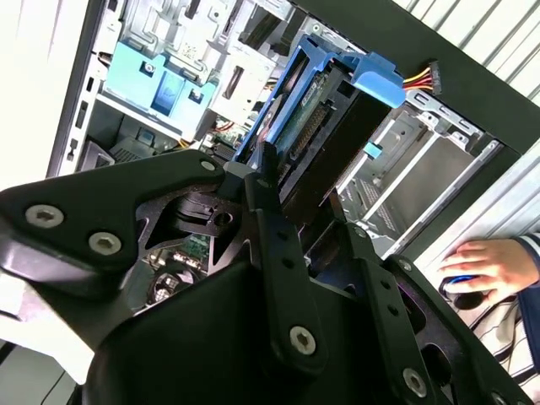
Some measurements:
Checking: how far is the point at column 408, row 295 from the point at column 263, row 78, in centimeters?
approx 21.2 centimeters
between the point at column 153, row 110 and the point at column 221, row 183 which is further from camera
The point at column 153, row 110, by depth.
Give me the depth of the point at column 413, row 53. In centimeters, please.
Approximately 24.6 centimeters.
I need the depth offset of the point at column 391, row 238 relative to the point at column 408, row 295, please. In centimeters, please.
It's 23.5 centimeters farther away.
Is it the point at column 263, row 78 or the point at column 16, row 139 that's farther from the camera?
The point at column 16, row 139 is deeper.
